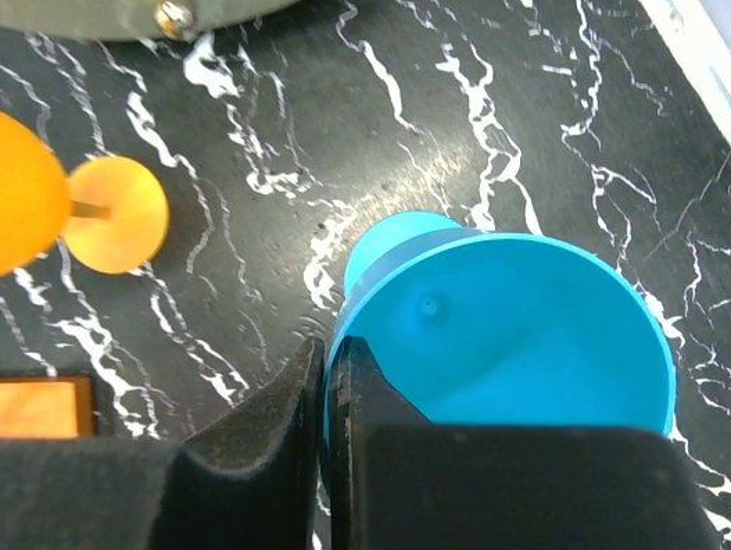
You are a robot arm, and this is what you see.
From where the picture was taken, the spot at pixel (4, 320) is about 0.357 metres away.
Of the spot at pixel (561, 399) and the spot at pixel (132, 377), the one with the larger depth is the spot at pixel (132, 377).
Of the spot at pixel (688, 228) and the spot at pixel (332, 361), the one in front from the camera's view is the spot at pixel (332, 361).
The spot at pixel (612, 221) sits 0.318 metres from the camera.
The depth at the spot at pixel (279, 49) is 0.334 metres.
